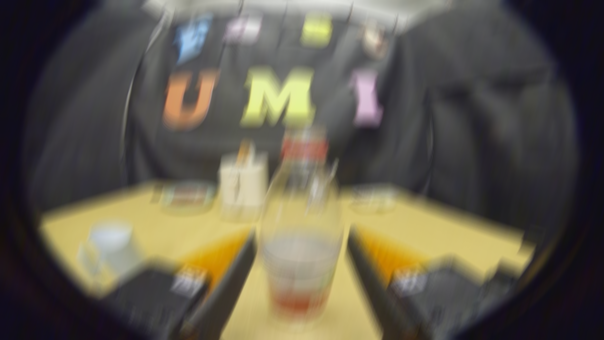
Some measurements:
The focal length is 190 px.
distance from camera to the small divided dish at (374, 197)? 24.0 inches
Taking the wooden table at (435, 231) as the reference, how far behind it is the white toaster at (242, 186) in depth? 5.1 inches
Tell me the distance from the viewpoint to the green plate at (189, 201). 20.1 inches
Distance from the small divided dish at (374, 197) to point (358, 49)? 38.3 inches
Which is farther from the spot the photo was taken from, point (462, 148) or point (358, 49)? point (358, 49)
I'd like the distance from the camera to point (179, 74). 30.9 inches
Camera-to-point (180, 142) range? 31.6 inches
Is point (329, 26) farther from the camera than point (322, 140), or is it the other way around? point (329, 26)
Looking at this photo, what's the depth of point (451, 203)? 32.4 inches
